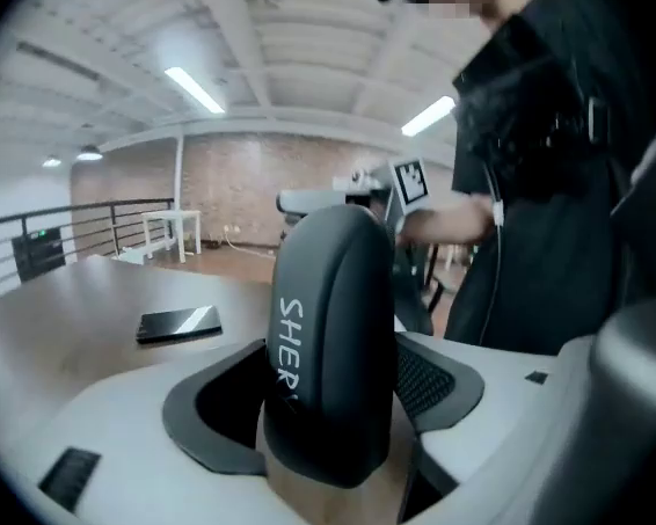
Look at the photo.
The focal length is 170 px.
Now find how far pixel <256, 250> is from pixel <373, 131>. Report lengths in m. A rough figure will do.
3.49 meters.
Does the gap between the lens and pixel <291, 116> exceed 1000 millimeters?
Yes.
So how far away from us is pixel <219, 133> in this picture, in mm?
2694 millimeters.
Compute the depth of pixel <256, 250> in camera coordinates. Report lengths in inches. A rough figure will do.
138 inches.
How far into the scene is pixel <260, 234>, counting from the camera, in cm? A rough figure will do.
354 centimeters.
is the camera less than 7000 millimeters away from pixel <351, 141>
Yes.
